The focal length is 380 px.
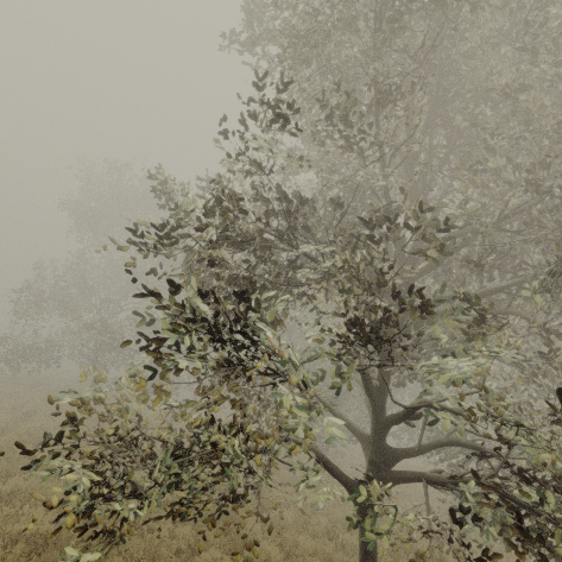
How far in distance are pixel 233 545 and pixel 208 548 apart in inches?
37.5

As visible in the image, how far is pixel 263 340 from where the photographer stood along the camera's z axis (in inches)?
115

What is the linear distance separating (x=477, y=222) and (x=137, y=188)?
2530 centimetres

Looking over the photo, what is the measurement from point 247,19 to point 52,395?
22362mm

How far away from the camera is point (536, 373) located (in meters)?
6.74

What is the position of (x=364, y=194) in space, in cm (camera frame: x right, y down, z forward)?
(209, -217, 938)

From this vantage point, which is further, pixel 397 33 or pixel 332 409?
pixel 332 409

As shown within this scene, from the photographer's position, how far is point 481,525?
3952mm

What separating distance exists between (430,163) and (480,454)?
19.7ft

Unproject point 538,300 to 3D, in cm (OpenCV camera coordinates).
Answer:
(308, 22, 447)

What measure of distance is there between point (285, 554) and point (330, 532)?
206cm

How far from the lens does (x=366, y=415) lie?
21.5m

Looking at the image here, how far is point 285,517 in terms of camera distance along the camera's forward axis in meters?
10.0

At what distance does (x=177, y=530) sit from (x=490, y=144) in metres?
10.2

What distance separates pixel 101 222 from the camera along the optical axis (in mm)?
27530

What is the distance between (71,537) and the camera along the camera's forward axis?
7.10m

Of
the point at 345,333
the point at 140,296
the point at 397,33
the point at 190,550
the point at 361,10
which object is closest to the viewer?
the point at 140,296

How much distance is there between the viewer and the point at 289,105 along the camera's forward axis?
423 centimetres

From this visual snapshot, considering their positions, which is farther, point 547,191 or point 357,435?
point 357,435

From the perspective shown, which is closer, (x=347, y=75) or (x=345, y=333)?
(x=345, y=333)

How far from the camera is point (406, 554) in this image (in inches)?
345

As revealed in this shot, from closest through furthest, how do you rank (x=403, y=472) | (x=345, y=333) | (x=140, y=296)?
(x=140, y=296) → (x=345, y=333) → (x=403, y=472)

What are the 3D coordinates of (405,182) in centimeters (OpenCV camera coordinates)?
(314, -248, 939)
